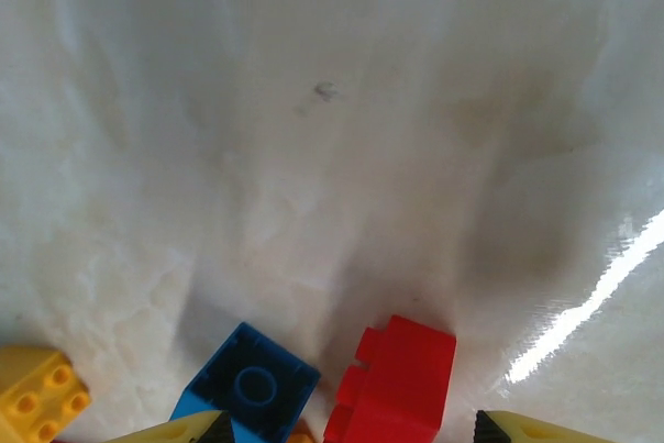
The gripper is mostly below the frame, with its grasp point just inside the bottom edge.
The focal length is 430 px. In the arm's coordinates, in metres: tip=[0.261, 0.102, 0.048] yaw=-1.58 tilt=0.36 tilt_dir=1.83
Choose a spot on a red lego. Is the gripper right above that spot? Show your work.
Red lego: at (390, 401)
Where the gripper would land: (366, 404)
Gap right in the image ~ 0.005 m
Gap up in the image ~ 0.003 m
Image right, in the arm's axes = (cos(yaw), sin(yaw)) = (cos(-1.58), sin(-1.58)) = (-0.009, -1.000)
Image up, in the arm's axes = (-sin(yaw), cos(yaw)) = (1.000, -0.009)
Move = gap right * image right + gap up * image up = 0.005 * (-0.009, -1.000) + 0.003 * (1.000, -0.009) = (0.003, -0.005) m
New position = tip + move = (0.261, 0.102) + (0.003, -0.005) = (0.264, 0.097) m
Length of the move = sqrt(0.003**2 + (-0.005)**2) = 0.006 m
Lined up (within 0.02 m)? 0.006 < 0.02, so yes
